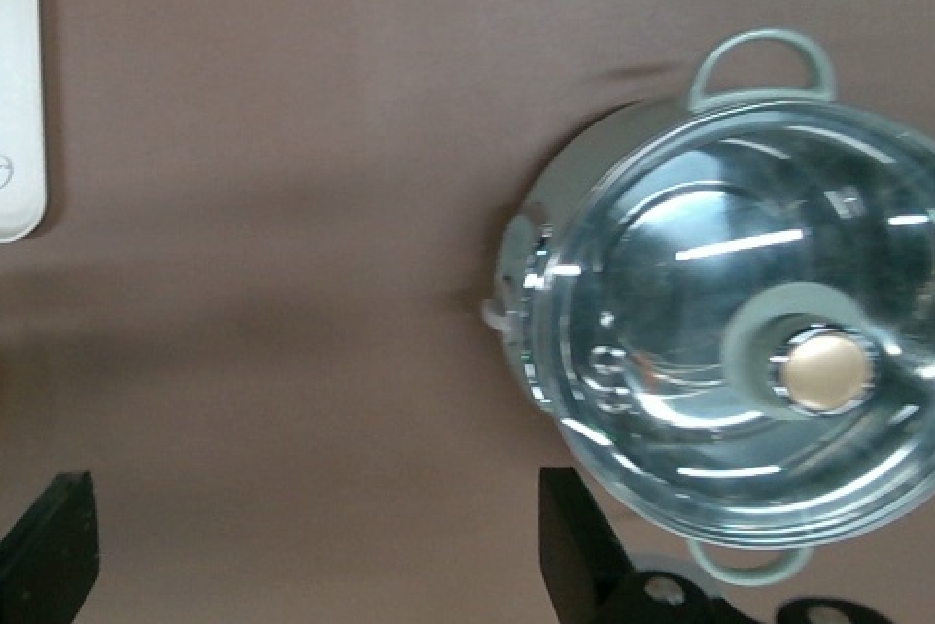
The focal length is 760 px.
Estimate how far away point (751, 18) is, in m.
0.495
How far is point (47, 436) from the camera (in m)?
0.571
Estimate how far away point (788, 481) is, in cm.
43.4
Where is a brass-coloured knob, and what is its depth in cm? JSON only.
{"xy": [827, 364], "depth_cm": 33.7}
